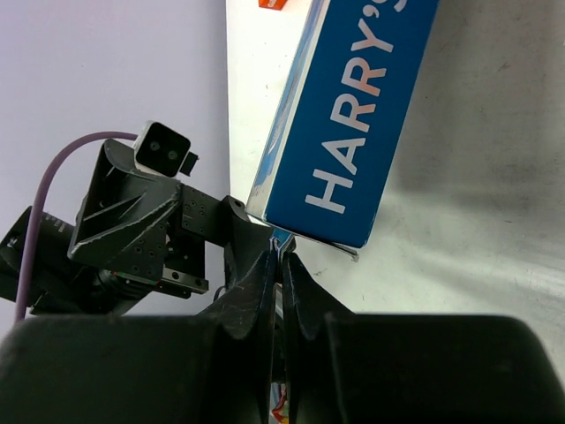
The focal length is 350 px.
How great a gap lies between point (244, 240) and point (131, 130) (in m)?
0.41

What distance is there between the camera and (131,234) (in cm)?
19.9

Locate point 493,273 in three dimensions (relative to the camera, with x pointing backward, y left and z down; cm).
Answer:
(-16.5, -10.2, 3.0)

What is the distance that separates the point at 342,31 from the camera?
0.362 ft

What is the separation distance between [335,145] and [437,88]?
11.6cm

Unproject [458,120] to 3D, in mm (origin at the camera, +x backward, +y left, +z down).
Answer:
(-178, -92, -46)

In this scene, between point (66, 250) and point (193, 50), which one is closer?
point (66, 250)

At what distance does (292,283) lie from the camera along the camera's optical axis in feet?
0.34

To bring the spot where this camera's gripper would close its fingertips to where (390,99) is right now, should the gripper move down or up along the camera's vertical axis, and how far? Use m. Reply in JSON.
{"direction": "up", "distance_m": 0.054}

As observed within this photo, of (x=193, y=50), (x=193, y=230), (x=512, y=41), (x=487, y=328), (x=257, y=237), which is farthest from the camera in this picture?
(x=193, y=50)

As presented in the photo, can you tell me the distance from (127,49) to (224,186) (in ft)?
0.91

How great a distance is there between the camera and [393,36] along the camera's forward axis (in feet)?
0.36

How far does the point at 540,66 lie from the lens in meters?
0.14

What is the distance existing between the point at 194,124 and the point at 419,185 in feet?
1.62

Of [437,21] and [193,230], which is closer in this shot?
[437,21]

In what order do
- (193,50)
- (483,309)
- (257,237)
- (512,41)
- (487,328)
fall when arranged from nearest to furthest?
(487,328) < (512,41) < (483,309) < (257,237) < (193,50)

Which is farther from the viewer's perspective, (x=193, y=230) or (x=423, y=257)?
(x=193, y=230)

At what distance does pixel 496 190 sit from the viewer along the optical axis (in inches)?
6.33

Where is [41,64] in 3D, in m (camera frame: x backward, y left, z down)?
(-0.516, 0.360, -0.221)

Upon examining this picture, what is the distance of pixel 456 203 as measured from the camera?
0.18 metres

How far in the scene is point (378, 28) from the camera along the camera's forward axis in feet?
0.36

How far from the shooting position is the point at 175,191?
0.598 feet

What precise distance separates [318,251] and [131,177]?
17.9 centimetres

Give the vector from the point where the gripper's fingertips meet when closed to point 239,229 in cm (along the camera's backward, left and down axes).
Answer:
(-13.4, 3.0, -0.4)

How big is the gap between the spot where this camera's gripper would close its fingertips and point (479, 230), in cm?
10.4

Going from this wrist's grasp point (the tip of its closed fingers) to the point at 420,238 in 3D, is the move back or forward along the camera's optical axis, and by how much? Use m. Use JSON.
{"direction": "forward", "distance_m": 0.059}

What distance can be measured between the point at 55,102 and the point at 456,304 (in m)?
0.60
